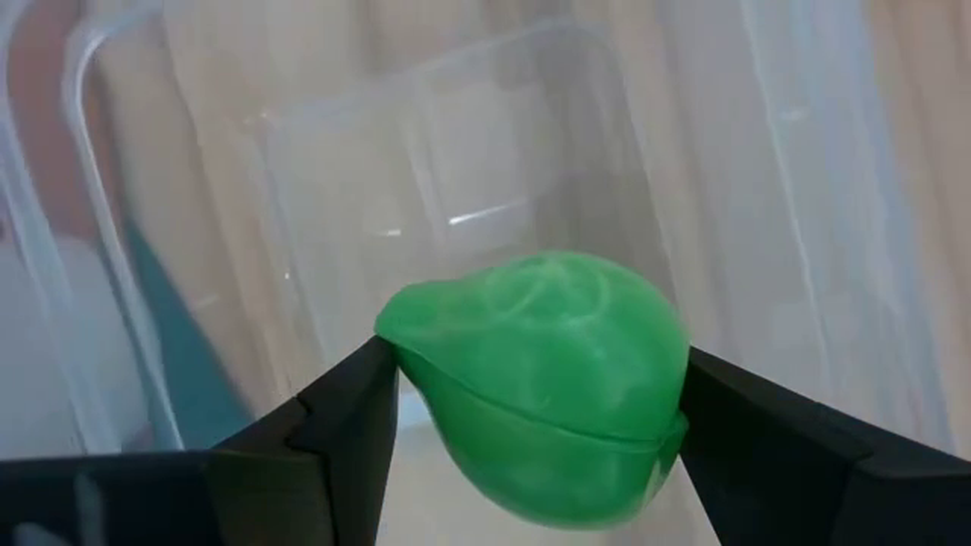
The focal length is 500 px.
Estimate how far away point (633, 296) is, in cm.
8.2
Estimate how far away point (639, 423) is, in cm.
7.7
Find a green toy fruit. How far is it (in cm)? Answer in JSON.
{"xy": [540, 342], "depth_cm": 7.8}
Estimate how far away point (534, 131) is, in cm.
15.1
